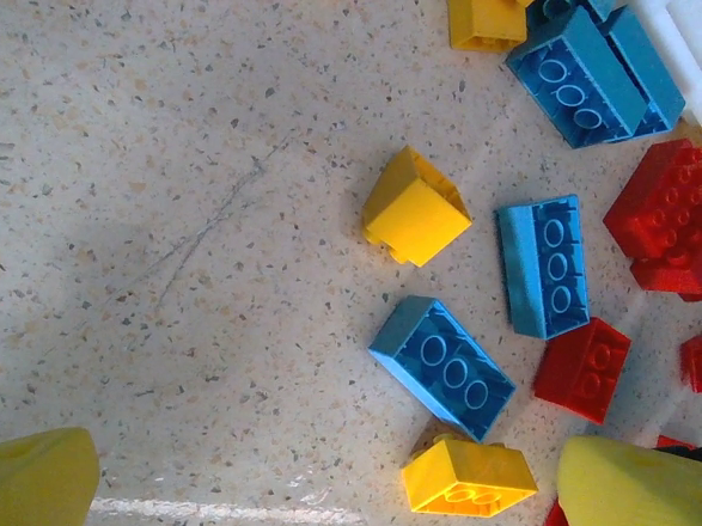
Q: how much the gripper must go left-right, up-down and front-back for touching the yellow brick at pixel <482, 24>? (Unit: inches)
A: 2.6 in right, then 3.3 in up, then 6.4 in forward
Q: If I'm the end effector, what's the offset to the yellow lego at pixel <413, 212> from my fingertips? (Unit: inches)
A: 1.3 in right, then 0.6 in up, then 4.2 in forward
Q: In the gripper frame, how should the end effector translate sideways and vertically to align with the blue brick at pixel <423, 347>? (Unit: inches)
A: 1.6 in right, then 1.6 in down
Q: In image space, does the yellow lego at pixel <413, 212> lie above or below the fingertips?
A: above
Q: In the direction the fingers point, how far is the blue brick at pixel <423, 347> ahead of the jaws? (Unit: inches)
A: ~3.8 in
